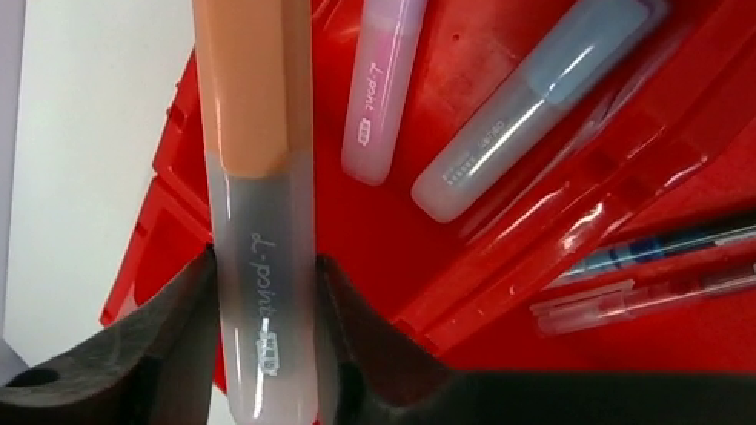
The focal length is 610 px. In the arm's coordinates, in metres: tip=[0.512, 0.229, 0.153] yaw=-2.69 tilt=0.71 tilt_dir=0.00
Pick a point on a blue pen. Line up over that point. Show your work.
Blue pen: at (742, 227)
Going straight down, the gripper lands at: (266, 270)
Error right in the image ~ 0.094 m
Error up in the image ~ -0.018 m (as if seen from straight overhead; perspective puts the point's pixel above the landing spot)
Image right, in the arm's axes = (cos(yaw), sin(yaw)) = (cos(-2.69), sin(-2.69)) = (-0.900, -0.436)
Image up, in the arm's axes = (-sin(yaw), cos(yaw)) = (0.436, -0.900)
Move = error right * image right + error up * image up = 0.094 * (-0.900, -0.436) + (-0.018) * (0.436, -0.900) = (-0.092, -0.025) m
Target = tip + move = (0.512, 0.229) + (-0.092, -0.025) = (0.420, 0.204) m
Length of the move = sqrt((-0.092)**2 + (-0.025)**2) = 0.095 m
Already lined up (within 0.02 m)? 0.095 >= 0.02, so no
